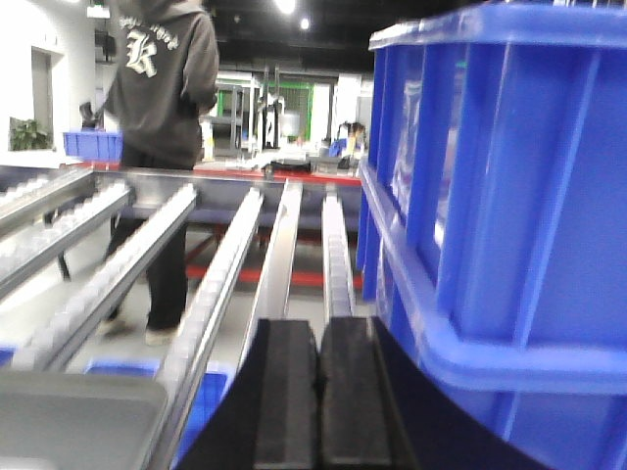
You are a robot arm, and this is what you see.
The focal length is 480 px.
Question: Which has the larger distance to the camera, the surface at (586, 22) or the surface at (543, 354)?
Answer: surface at (543, 354)

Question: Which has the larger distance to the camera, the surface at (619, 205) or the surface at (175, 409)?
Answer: surface at (175, 409)

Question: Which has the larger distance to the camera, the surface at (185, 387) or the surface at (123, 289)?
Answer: surface at (123, 289)

